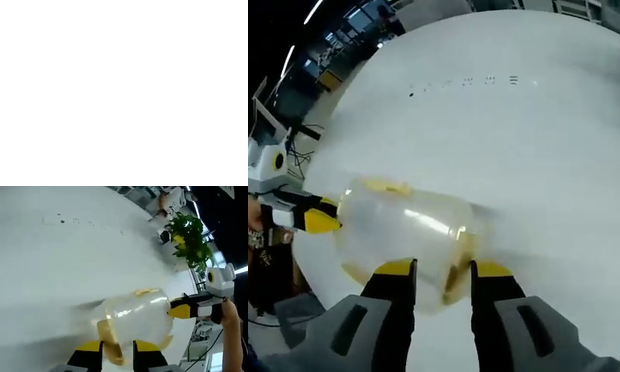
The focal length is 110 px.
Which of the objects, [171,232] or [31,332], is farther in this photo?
[171,232]

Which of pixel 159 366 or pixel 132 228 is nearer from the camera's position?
pixel 159 366

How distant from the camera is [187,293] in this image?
0.74m

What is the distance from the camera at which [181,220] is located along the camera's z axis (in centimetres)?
44.2

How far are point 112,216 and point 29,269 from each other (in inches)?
14.27

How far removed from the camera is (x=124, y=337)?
10.4cm

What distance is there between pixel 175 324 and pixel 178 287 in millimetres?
271

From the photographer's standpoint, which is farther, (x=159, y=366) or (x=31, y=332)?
(x=31, y=332)

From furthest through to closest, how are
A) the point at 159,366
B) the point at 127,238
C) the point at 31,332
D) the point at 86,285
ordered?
the point at 127,238
the point at 86,285
the point at 31,332
the point at 159,366

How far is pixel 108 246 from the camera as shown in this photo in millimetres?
276

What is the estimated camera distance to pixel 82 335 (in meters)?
0.14

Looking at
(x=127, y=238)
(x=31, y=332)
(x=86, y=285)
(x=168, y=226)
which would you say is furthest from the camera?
(x=168, y=226)

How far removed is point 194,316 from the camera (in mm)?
166

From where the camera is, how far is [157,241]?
2.125 feet

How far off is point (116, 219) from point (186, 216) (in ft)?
1.20

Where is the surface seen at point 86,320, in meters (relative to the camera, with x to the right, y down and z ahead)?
(-0.063, 0.069, 0.158)

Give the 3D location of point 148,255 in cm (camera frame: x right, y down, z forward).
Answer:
(10.0, -9.8, 42.7)

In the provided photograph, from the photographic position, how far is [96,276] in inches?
8.30

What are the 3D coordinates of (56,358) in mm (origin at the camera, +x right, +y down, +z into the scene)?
(-97, 113, 96)

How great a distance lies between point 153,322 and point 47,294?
0.18 metres

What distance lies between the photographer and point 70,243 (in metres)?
0.20

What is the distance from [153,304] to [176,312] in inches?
2.45

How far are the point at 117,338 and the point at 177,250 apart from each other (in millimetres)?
555
